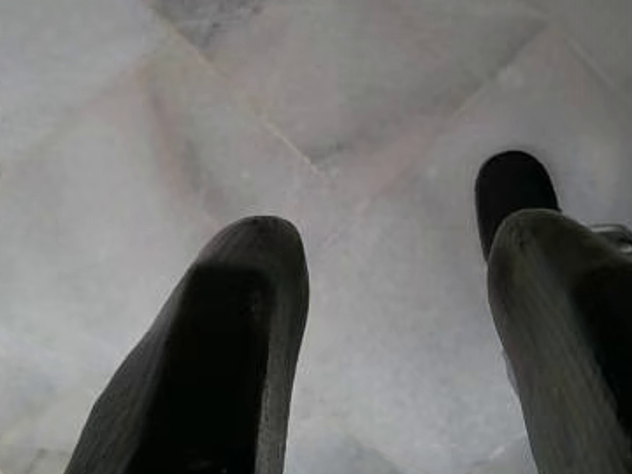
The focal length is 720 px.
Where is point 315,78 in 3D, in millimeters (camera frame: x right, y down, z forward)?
(-1, -149, 666)

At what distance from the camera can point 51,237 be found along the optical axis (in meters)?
0.738

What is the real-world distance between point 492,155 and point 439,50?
0.107 metres

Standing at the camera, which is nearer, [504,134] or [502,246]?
[502,246]

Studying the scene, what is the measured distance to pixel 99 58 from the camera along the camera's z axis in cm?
70.9

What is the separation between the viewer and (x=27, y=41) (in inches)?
28.51

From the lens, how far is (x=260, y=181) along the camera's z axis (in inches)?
27.00

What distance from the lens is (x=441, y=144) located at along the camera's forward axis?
25.51 inches

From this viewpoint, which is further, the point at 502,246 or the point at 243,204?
the point at 243,204

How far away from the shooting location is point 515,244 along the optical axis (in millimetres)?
90

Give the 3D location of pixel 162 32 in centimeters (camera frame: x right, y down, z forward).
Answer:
(-15.0, -20.0, 69.3)

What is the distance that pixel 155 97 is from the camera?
0.700 m

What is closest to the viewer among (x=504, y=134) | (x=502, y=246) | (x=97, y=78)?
(x=502, y=246)

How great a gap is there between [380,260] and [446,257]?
6.2cm

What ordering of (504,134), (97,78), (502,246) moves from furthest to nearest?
(97,78), (504,134), (502,246)

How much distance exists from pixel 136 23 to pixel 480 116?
345 millimetres

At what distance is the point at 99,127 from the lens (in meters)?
0.716

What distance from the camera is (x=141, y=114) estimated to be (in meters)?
0.705

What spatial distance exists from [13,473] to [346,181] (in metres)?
0.465

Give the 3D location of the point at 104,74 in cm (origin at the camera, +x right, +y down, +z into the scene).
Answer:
(-21.0, -16.1, 70.9)

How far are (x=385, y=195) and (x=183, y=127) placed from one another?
0.681 feet

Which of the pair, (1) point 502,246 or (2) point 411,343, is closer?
(1) point 502,246

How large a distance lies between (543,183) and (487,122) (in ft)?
0.245
